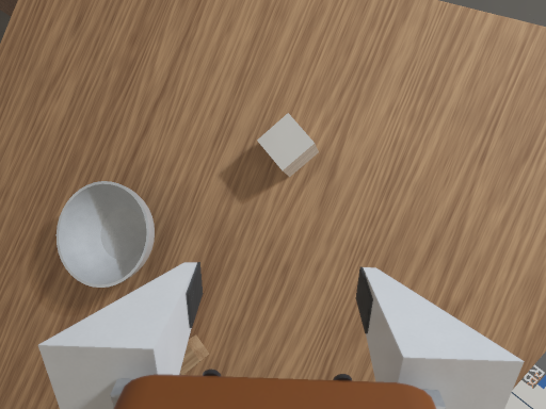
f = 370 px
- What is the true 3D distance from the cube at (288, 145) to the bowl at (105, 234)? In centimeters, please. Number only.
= 24.3
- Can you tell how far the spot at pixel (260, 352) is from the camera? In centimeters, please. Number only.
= 38.8
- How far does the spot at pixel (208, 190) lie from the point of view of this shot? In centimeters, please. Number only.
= 41.5
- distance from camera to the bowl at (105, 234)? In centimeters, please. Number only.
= 43.5
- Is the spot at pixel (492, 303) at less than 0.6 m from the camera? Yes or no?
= Yes
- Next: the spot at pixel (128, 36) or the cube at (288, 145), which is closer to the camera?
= cube at (288, 145)
